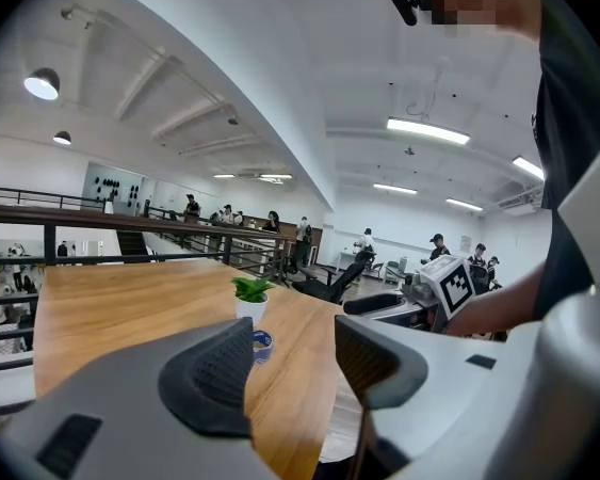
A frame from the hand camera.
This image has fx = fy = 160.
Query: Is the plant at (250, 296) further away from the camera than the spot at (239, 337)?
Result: Yes
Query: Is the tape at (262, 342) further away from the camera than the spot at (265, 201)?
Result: No
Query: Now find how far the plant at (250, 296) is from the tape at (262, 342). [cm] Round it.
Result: ~14 centimetres
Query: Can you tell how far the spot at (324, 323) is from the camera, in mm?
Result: ~598 millimetres
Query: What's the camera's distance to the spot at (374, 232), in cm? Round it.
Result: ~524 centimetres
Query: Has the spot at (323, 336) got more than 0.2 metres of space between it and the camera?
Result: Yes
